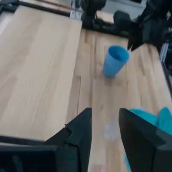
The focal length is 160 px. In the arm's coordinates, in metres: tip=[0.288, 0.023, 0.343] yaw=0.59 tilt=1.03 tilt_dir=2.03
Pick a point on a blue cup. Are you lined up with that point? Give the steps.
Blue cup: pixel (115, 61)
Spot straight below the gripper: (74, 169)
Error right in the picture ~ 0.117 m
Error up in the picture ~ 0.332 m
Picture right, in the arm's axes = (cos(yaw), sin(yaw)) = (cos(0.59), sin(0.59)) = (0.831, 0.556)
Picture up, in the arm's axes = (-sin(yaw), cos(yaw)) = (-0.556, 0.831)
Move = error right * picture right + error up * picture up = 0.117 * (0.831, 0.556) + 0.332 * (-0.556, 0.831) = (-0.087, 0.341) m
Target = tip + move = (0.288, 0.023) + (-0.087, 0.341) = (0.201, 0.364) m
Length of the move = sqrt((-0.087)**2 + 0.341**2) = 0.352 m
Lined up (within 0.02 m)? 0.352 >= 0.02, so no
